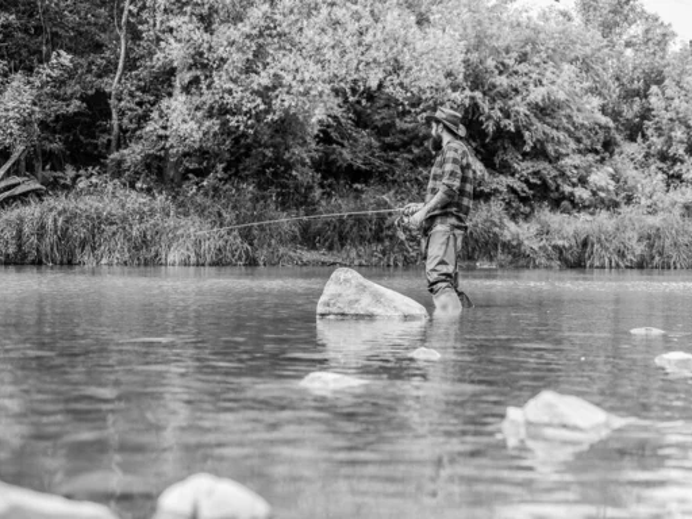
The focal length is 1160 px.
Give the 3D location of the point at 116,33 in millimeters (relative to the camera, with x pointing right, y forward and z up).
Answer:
(-7186, 36302, 7101)

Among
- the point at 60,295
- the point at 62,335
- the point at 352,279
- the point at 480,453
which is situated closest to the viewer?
the point at 480,453

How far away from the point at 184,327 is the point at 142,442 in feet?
19.6

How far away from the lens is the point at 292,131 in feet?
108

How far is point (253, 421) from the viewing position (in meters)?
5.59

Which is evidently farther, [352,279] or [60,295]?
[60,295]

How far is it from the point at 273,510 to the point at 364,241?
2989 cm

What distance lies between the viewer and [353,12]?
112 feet

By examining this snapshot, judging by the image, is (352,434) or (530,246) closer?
(352,434)

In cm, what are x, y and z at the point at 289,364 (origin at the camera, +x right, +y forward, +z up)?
(-39, 799, -72)

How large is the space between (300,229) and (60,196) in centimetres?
681

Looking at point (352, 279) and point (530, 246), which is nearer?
point (352, 279)

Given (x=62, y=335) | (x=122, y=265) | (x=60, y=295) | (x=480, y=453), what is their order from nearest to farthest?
(x=480, y=453) < (x=62, y=335) < (x=60, y=295) < (x=122, y=265)

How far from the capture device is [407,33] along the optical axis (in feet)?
112

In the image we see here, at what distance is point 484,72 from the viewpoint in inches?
1469

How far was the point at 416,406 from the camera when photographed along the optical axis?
6100 millimetres

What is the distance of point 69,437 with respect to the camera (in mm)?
5048

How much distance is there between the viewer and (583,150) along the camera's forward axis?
4049cm

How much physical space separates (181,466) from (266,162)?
1188 inches

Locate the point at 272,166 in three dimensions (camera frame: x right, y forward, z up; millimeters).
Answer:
(-2217, 34863, 2787)

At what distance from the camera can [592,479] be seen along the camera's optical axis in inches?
172

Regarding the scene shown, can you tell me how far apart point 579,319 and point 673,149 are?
104 ft

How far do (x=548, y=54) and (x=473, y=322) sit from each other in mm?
28543
